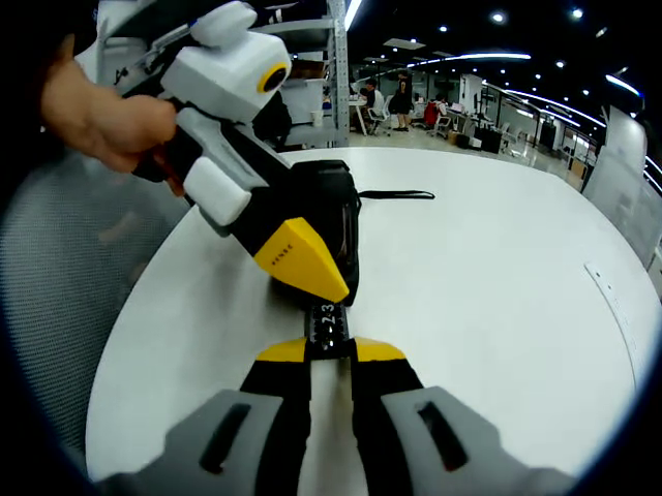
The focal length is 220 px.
1. Am I right that the point at pixel <328, 321> is closer to the camera than point <483, 110>, or not?
yes
2. From the camera's point of view, which is nearer: point <474, 133> or point <206, 316>? Reply in plain English.
The nearer one is point <206, 316>.
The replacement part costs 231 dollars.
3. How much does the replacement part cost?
The replacement part costs 231 dollars.
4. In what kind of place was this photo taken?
A large open office or workspace
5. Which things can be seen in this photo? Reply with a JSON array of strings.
["gripper jaws", "tape measure", "hand", "white table", "black strap", "metal shelf", "people", "chairs", "ceiling lights"]
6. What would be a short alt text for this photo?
Gripper jaws meeting a tape measure on a table
